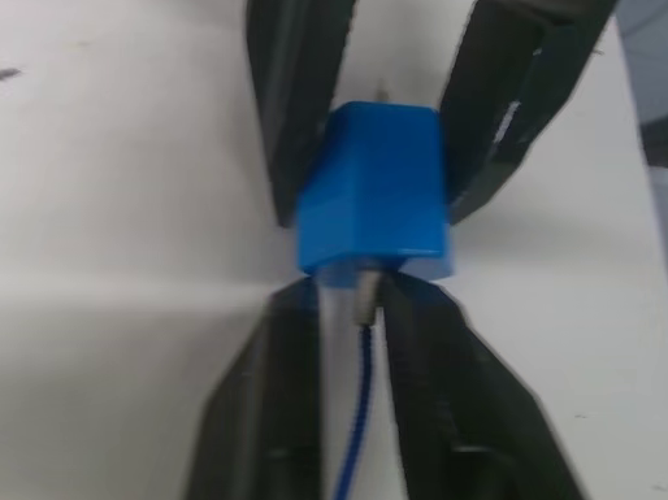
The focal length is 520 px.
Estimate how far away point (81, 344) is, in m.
0.092
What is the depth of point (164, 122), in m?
0.110
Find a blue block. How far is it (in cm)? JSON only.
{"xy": [372, 204], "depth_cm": 8.5}
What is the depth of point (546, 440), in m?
0.064
